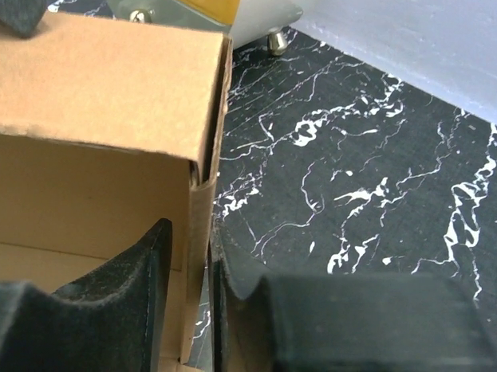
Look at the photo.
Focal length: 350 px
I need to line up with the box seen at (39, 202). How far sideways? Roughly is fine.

Just about 8 centimetres to the left.

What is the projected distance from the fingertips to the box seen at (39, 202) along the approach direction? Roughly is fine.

The box seen at (39, 202) is 3 centimetres ahead.

